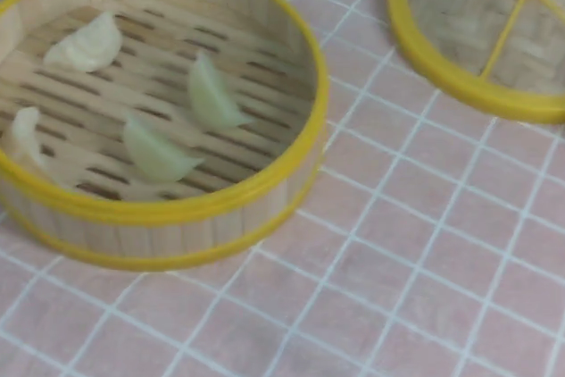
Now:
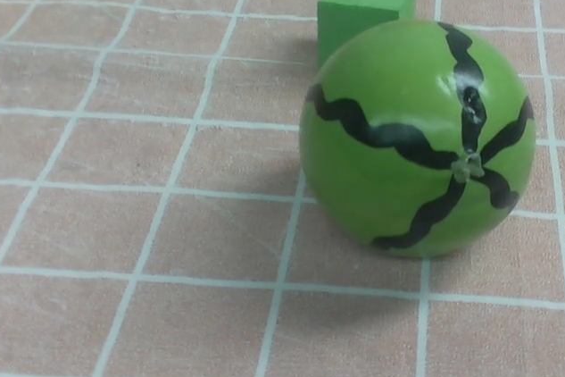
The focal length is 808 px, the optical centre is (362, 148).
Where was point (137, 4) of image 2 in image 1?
[394, 313]
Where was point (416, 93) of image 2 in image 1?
out of view
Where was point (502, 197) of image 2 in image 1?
out of view
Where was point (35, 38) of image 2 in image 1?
[316, 328]
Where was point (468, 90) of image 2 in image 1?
out of view
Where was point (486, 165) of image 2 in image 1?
out of view
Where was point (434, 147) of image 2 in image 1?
out of view
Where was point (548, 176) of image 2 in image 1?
out of view
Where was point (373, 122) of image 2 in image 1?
out of view
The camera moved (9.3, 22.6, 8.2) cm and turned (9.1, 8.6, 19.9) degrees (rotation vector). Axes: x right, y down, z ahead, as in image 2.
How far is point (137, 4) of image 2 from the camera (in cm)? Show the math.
Same point in image 1: (394, 313)
Lens distortion: small
Without the rotation = (394, 313) rotated by (-9.1, -8.6, -19.9) degrees = (353, 449)
Parallax in y = 449 - 4 = 445 px
Pixels from centre = 449 - 148 = 301 px
Depth = (focal length × move down - pixels from centre × move ahead) / parallax = (808 × 22.6 - 301 × 8.2) / 445 = (18260.8 - 2468.2) / 445 = 15792.6 / 445 = 35.5 cm
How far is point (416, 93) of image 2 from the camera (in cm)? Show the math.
Same point in image 1: out of view, so can't triangulate
Estimated depth ≈ 20.2 cm
